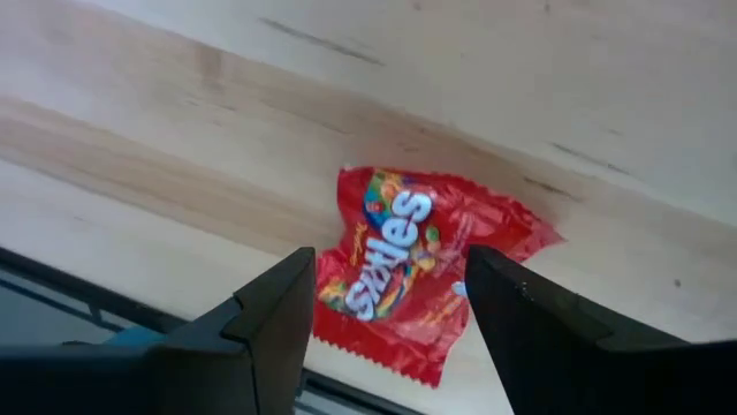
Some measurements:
Along the tool axis, the red candy packet @ column 418, row 214 sits beyond the tool tip by 0.4 inches.
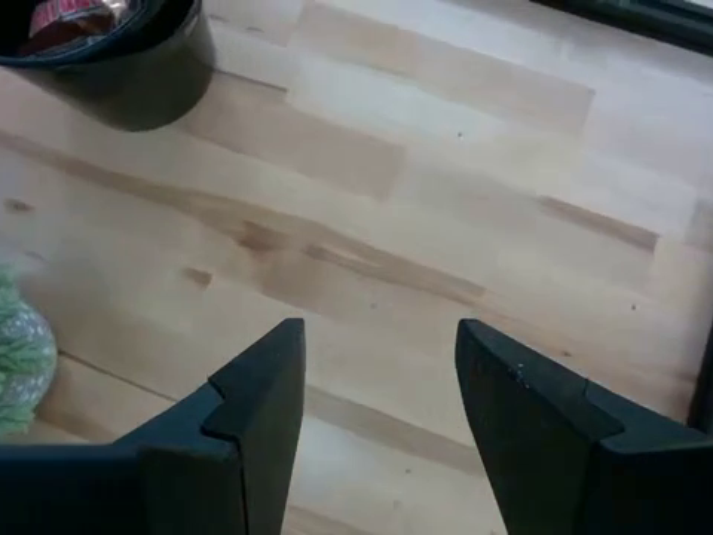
Along the tool axis, the black bucket @ column 134, row 79 sits beyond the tool tip by 7.9 inches.
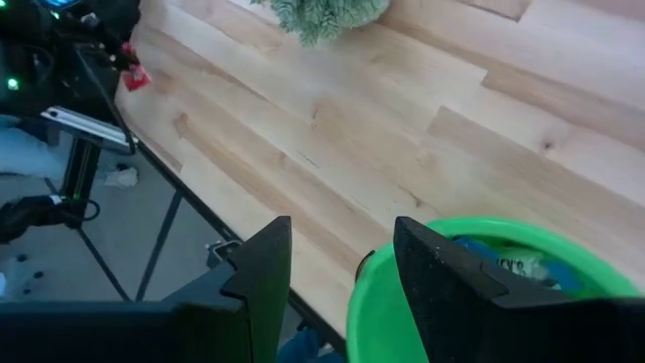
Along the tool axis, the green bucket @ column 384, row 341 sits beyond the tool tip by 3.7 inches.
